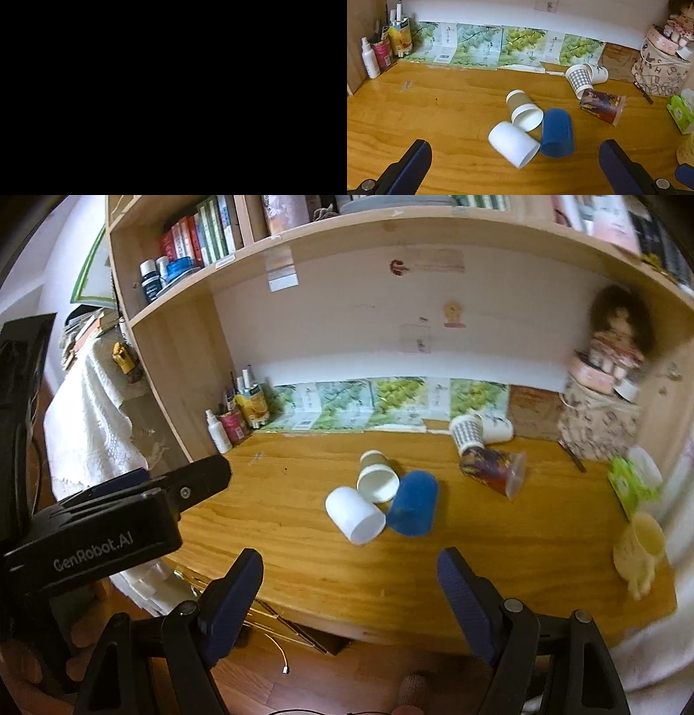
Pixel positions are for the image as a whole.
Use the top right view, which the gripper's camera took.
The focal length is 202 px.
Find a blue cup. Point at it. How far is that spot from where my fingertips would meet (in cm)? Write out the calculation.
Where the fingertips would meet: at (512, 136), depth ≈ 13.1 cm
Blue cup: at (558, 132), depth ≈ 37.5 cm
Forward = object depth - fingertip depth = 37.5 - 13.1 = 24.4 cm
Right of the fingertips ≈ 8.7 cm
Down from the fingertips ≈ 6.0 cm
Total distance = √(forward² + right² + down²) = √(24.4² + 8.7² + 6.0²) = 26.6 cm
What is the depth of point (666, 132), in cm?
46.5
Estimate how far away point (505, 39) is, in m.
0.644
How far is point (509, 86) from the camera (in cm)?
54.9
